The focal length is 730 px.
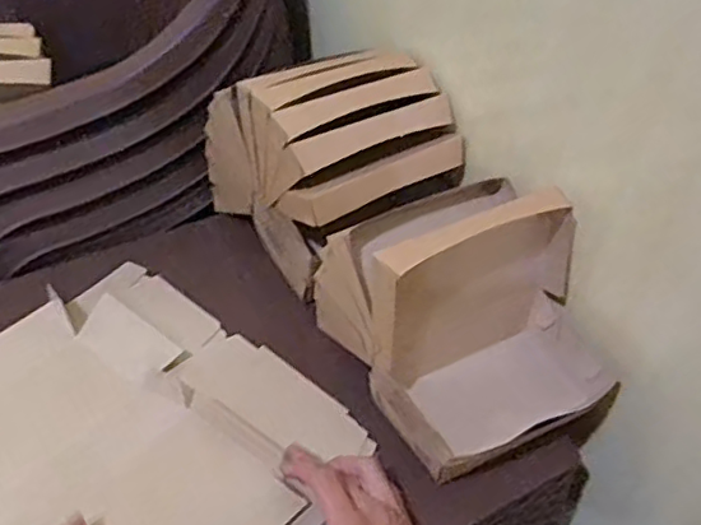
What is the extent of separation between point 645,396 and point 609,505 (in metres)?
0.152

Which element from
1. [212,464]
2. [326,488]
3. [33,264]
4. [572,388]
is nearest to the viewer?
[326,488]

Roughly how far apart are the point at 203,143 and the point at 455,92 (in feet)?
0.959

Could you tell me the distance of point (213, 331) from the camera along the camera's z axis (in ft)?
2.284

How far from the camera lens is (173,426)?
0.608 meters

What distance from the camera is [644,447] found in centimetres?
65.6

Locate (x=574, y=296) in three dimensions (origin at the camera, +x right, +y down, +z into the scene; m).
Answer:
(0.203, 0.031, 0.662)

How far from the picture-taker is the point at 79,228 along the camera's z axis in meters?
0.809

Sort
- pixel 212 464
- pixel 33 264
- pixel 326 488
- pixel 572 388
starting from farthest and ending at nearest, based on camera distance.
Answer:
pixel 33 264, pixel 572 388, pixel 212 464, pixel 326 488

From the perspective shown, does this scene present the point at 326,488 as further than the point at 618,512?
No

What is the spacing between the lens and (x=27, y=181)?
0.777 m

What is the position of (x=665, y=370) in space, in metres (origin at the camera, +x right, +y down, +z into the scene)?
(0.259, 0.089, 0.601)

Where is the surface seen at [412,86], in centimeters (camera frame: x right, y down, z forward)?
(6.2, -17.6, 72.7)

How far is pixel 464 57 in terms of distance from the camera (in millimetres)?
687

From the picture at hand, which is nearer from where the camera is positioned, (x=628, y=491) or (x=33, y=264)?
(x=628, y=491)

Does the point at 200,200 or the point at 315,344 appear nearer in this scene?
the point at 315,344

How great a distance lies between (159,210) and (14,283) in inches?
6.78

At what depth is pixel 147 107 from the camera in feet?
2.645

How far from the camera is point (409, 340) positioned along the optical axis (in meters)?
0.664

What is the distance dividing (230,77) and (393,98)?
201 millimetres

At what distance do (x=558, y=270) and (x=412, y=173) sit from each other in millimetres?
166

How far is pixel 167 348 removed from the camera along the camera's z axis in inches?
26.23

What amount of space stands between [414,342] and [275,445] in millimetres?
155
